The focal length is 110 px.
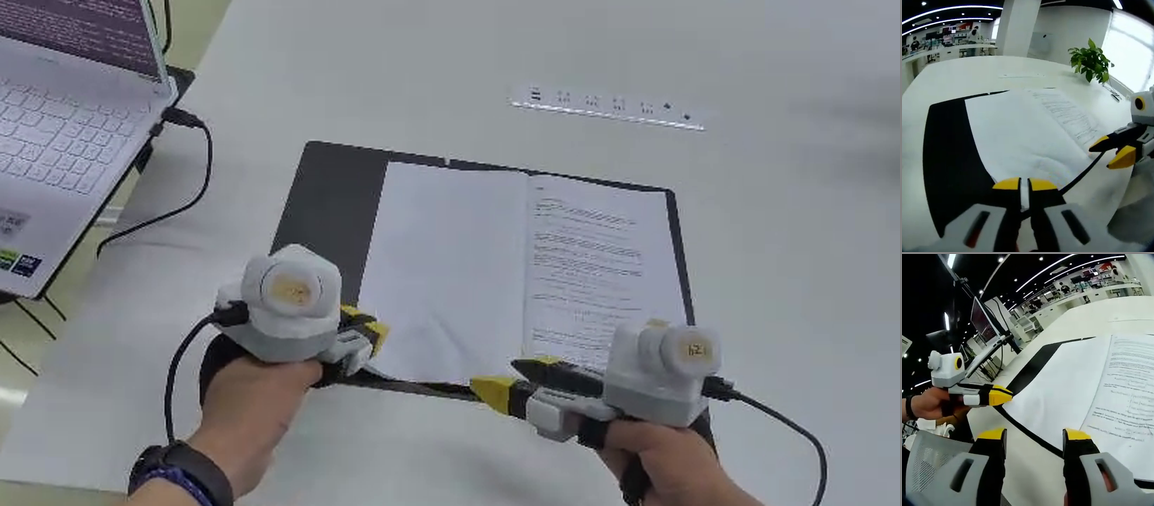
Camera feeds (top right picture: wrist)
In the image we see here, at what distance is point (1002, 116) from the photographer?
9.79 inches

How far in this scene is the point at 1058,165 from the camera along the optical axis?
7.17 inches

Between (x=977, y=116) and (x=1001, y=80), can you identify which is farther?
(x=1001, y=80)

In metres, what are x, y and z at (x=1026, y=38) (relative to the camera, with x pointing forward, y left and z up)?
(2.293, 0.028, 2.301)

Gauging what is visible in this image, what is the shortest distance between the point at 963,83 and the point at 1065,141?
38.8 centimetres

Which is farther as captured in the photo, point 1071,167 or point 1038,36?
point 1038,36

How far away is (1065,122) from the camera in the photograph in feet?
0.911

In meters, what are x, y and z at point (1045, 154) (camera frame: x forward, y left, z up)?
(0.195, -0.031, -0.051)

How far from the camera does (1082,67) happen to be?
72.3cm

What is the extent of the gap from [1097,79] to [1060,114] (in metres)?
0.816

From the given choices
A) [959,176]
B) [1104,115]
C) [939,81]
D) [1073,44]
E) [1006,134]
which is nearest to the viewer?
[959,176]

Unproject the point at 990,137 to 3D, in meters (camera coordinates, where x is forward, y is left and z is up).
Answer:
(0.201, 0.070, -0.021)

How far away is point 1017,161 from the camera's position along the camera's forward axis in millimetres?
176

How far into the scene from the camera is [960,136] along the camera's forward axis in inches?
7.35

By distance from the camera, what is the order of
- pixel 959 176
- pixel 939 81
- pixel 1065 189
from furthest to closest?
pixel 939 81
pixel 1065 189
pixel 959 176

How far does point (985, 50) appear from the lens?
156.21 inches

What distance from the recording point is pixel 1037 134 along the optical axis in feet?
0.749

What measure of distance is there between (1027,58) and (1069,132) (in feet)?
3.194

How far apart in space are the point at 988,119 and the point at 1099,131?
299 mm

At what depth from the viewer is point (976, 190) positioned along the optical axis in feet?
0.416

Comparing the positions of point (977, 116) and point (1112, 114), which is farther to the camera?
point (1112, 114)

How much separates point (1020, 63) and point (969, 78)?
45.8cm

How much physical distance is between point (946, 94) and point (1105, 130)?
20.12 inches
